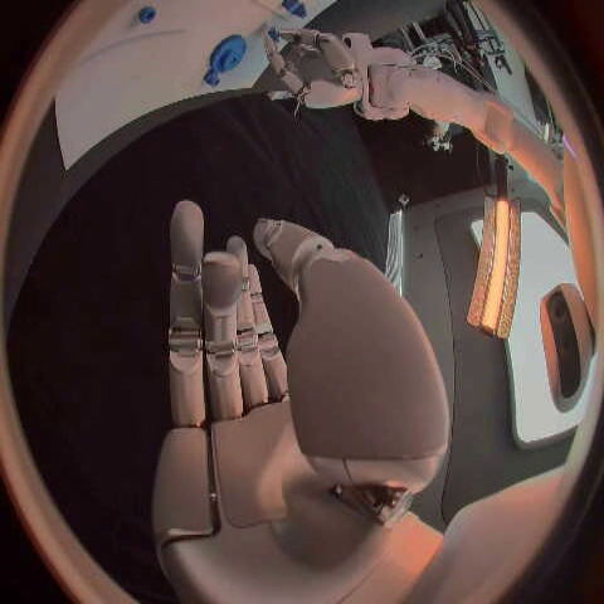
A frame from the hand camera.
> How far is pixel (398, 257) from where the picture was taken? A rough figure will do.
204 centimetres.
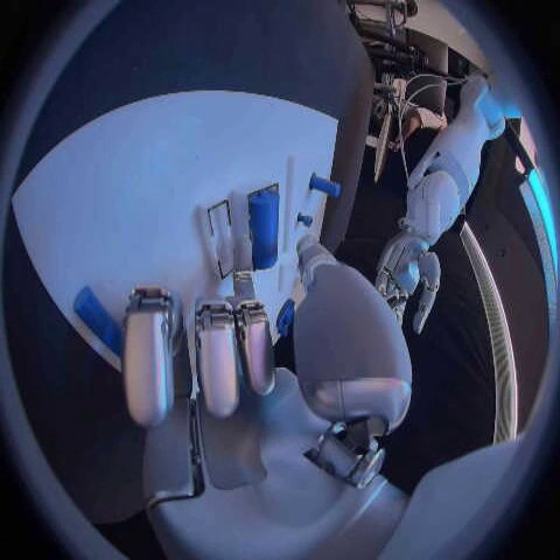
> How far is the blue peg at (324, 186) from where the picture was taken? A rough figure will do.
20 centimetres.
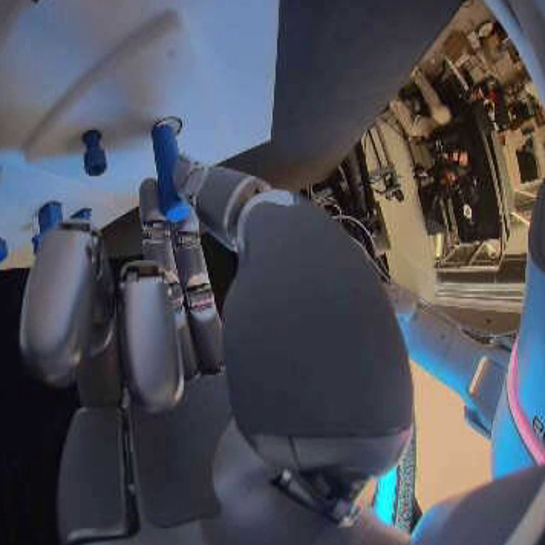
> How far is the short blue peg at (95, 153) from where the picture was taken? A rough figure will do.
8 centimetres.
